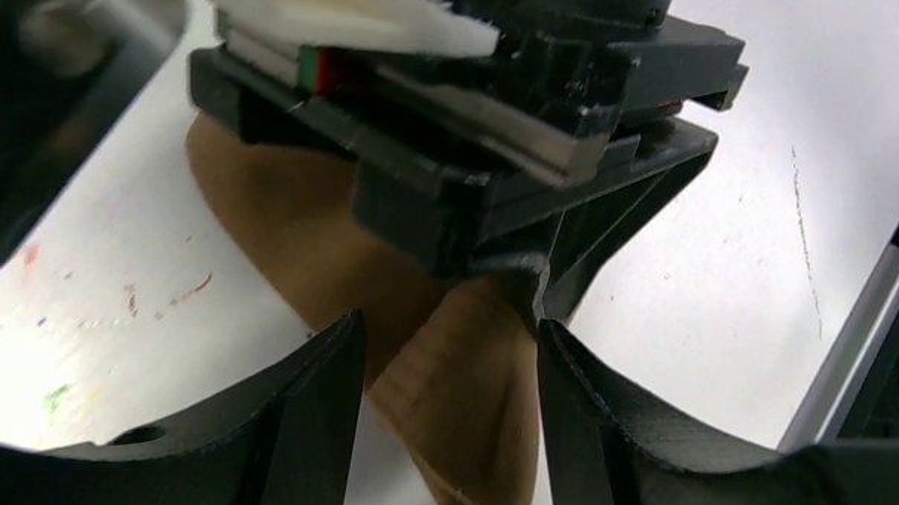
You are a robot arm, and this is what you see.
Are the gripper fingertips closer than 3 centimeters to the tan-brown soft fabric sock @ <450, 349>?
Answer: Yes
